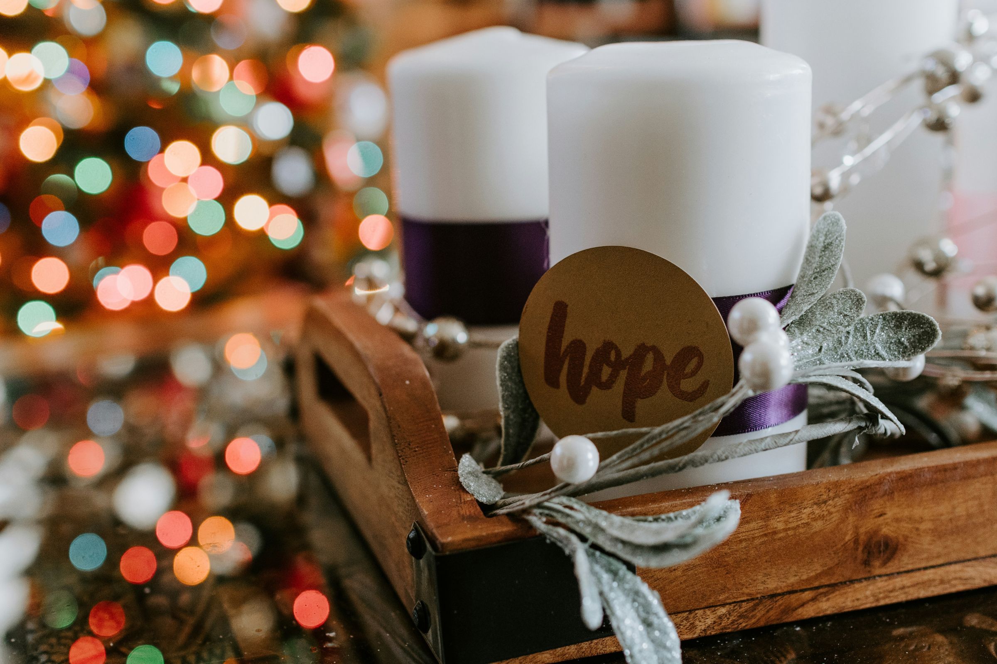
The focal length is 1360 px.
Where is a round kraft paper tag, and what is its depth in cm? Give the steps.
Location: (621, 345)
Edges: (519, 328), (733, 362)
Apparent size = sqrt((733 - 519)^2 + (362 - 328)^2) = 217 px
True size: about 6.2 cm
Depth = focal length * true size / apparent size = 1360 * 6.2 / 217 = 38.9 cm
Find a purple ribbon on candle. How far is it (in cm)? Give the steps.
Location: (765, 401)
Edges: (757, 294), (761, 429)
Apparent size = sqrt((761 - 757)^2 + (429 - 294)^2) = 135 px
True size: about 3.9 cm
Depth = focal length * true size / apparent size = 1360 * 3.9 / 135 = 39.3 cm
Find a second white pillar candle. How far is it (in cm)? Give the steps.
Location: (687, 176)
Edges: (647, 45), (779, 471)
Apparent size = sqrt((779 - 647)^2 + (471 - 45)^2) = 446 px
True size: about 12.6 cm
Depth = focal length * true size / apparent size = 1360 * 12.6 / 446 = 38.4 cm
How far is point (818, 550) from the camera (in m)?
0.394
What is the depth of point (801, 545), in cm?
39.2
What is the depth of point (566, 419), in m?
0.407
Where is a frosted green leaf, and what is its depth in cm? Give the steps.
Location: (514, 406)
Edges: (509, 340), (519, 462)
Apparent size = sqrt((519 - 509)^2 + (462 - 340)^2) = 122 px
True size: about 3.8 cm
Depth = focal length * true size / apparent size = 1360 * 3.8 / 122 = 42.4 cm
